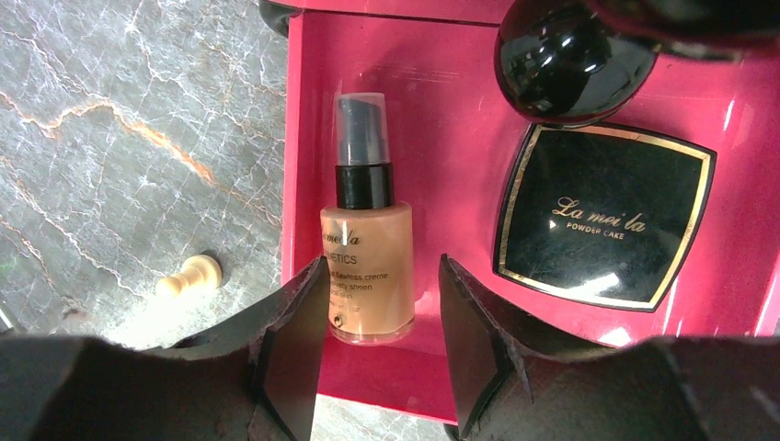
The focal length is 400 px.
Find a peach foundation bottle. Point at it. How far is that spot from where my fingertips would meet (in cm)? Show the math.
Where the fingertips would meet: at (383, 266), depth: about 15.0 cm
Peach foundation bottle: at (366, 224), depth: about 14.0 cm
Ahead = object depth - fingertip depth = 14.0 - 15.0 = -1.0 cm
Right of the fingertips: about -0.6 cm
Down from the fingertips: about -1.6 cm
Total distance = sqrt(ahead^2 + right^2 + down^2) = sqrt((-1.0)^2 + (-0.6)^2 + (-1.6)^2) = 2.0 cm
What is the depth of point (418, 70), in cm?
16.7
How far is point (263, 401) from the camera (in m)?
0.069
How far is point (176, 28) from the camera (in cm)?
19.6
